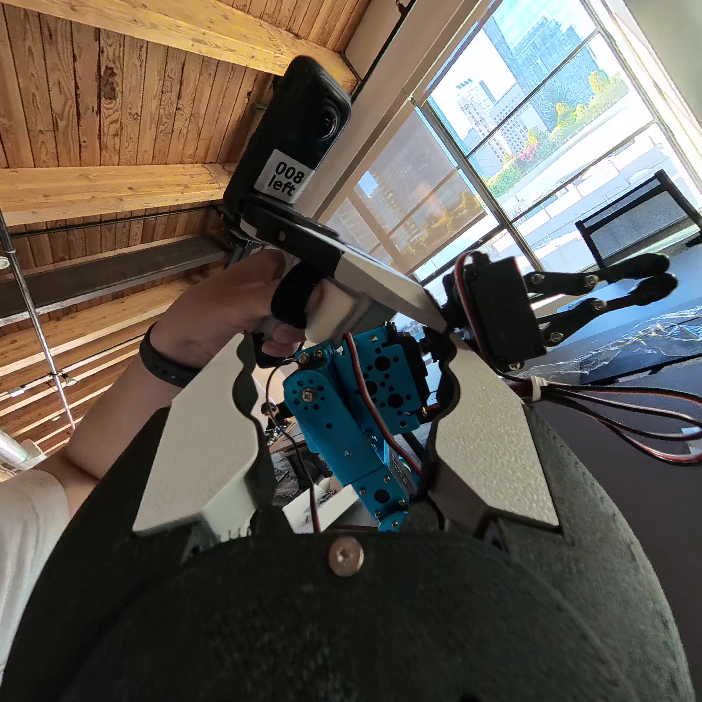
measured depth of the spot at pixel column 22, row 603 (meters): 0.22
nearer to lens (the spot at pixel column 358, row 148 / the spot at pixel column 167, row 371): spot at pixel column 167, row 371
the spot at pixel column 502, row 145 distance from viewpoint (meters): 2.80
